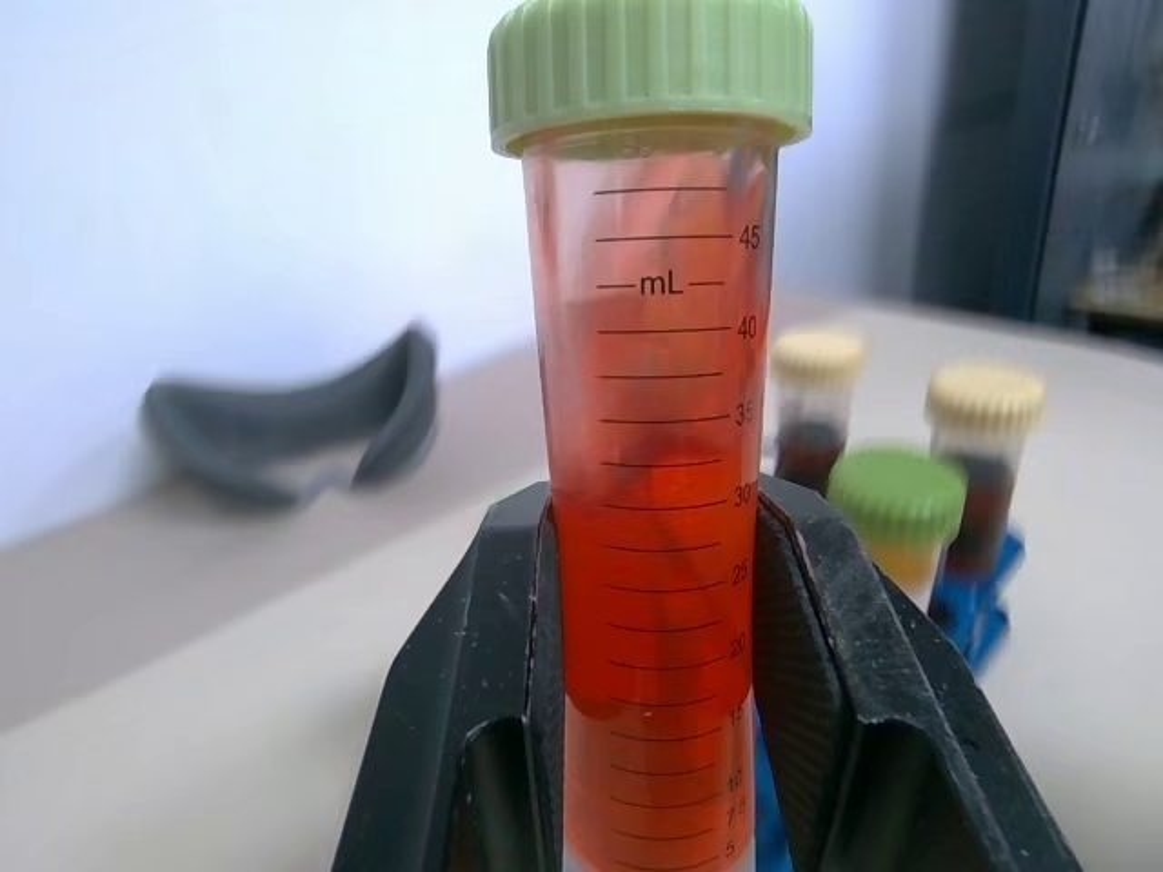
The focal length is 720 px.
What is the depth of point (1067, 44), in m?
0.91
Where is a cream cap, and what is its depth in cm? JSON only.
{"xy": [987, 398], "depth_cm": 23.3}
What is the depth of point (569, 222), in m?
0.07
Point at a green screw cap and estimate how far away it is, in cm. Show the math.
Pixel: (898, 495)
Opposite edges: (829, 482), (961, 506)
Size in pixels = sqrt((961 - 829)^2 + (506 - 482)^2) = 134 px
Physical size: about 3.4 cm
Depth = focal length * physical size / size in pixels = 720 * 3.4 / 134 = 18.3 cm
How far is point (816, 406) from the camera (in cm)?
28.1
